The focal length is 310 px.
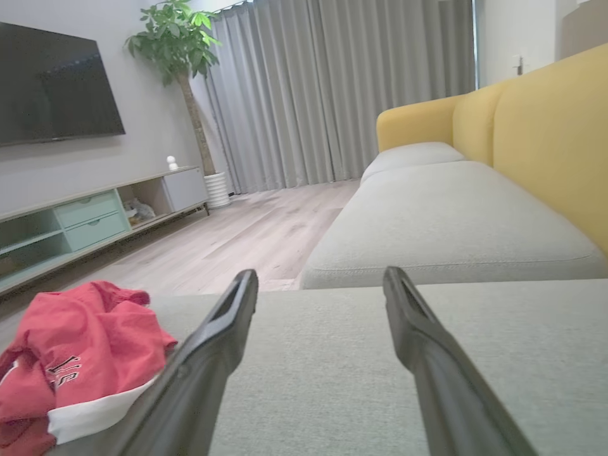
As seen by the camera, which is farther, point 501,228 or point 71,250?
point 71,250

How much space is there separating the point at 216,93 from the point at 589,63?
3847mm

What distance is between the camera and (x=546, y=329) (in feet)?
0.942

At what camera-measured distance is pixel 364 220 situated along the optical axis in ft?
2.542

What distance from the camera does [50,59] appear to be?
218.4 centimetres

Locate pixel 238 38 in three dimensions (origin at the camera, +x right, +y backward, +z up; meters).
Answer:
(-0.721, -3.629, 2.095)

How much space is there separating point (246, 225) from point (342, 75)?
2014mm

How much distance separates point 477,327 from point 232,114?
13.161 feet

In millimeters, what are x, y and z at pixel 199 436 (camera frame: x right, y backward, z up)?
(-21, -60, -42)

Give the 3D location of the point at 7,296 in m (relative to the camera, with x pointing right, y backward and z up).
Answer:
(-1.849, -1.930, -0.427)

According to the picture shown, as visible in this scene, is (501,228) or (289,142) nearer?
(501,228)

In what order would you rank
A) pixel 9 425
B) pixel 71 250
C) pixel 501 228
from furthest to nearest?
pixel 71 250
pixel 501 228
pixel 9 425

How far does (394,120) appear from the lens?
2.623m

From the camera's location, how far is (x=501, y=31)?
2137mm

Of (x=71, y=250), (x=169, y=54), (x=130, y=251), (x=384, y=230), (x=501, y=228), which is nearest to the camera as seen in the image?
(x=501, y=228)

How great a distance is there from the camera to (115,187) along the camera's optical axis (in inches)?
88.88

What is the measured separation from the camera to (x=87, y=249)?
201.0 cm

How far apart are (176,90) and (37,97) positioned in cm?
152.1

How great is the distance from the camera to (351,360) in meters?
0.289

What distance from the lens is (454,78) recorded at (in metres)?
3.093

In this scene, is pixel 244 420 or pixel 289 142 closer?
pixel 244 420

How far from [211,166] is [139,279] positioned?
1917mm

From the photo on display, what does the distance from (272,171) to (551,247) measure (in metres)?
3.608
